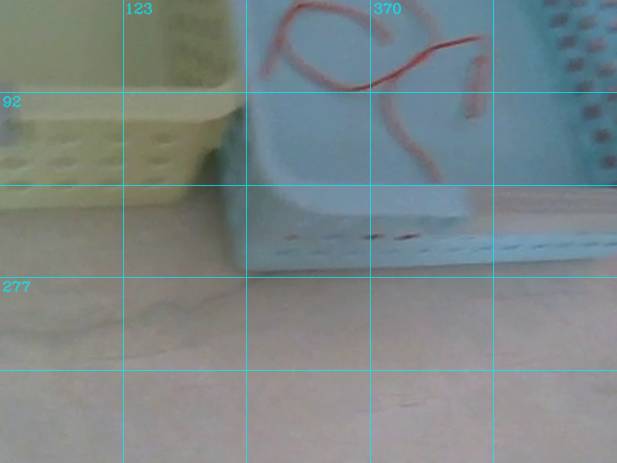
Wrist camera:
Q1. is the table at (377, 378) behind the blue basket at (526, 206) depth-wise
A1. Yes

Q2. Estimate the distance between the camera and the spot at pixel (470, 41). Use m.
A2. ~0.349 meters

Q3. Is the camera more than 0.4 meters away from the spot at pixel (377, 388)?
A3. No

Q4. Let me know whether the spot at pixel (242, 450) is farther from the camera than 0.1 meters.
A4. Yes

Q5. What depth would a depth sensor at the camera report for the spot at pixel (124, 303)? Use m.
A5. ~0.238 meters

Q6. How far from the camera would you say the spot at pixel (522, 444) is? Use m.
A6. ~0.260 meters

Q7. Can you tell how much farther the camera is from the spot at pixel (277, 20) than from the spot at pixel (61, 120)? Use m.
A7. ~0.141 meters

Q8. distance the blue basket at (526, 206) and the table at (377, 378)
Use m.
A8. ~0.095 meters

